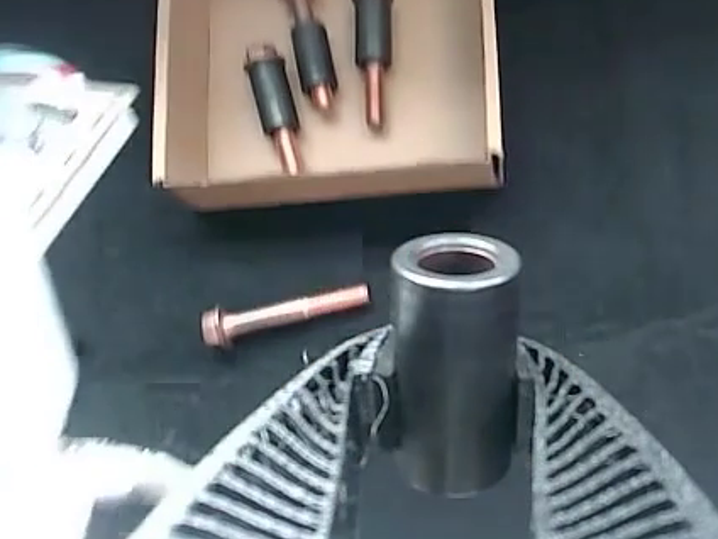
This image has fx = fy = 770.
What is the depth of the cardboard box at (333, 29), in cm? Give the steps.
Real span ~ 16.0 cm
Edge pixels: (156, 36), (494, 23)
Apparent span = sqrt((494 - 156)**2 + (36 - 23)**2) = 338 px
Depth = focal length * real span / apparent span = 770 * 16.0 / 338 = 36.4 cm
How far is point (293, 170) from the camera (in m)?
0.37
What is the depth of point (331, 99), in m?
0.38
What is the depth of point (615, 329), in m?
0.35
